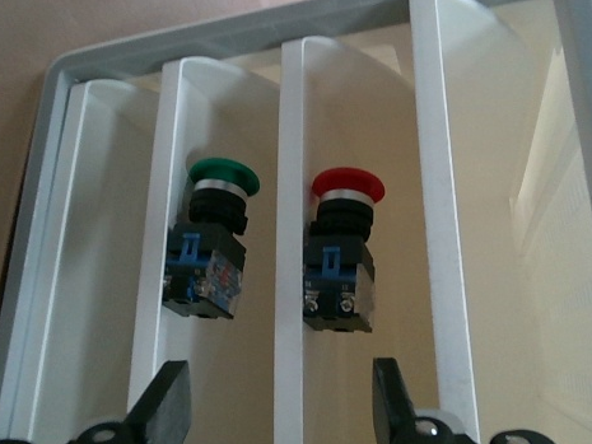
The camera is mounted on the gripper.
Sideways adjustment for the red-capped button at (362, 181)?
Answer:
right: 3.5 cm
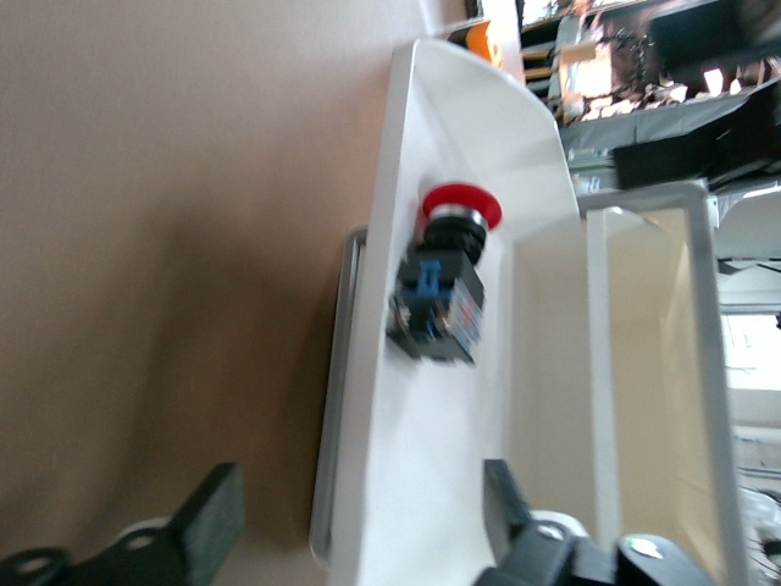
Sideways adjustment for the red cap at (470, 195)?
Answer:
right: 4.8 cm
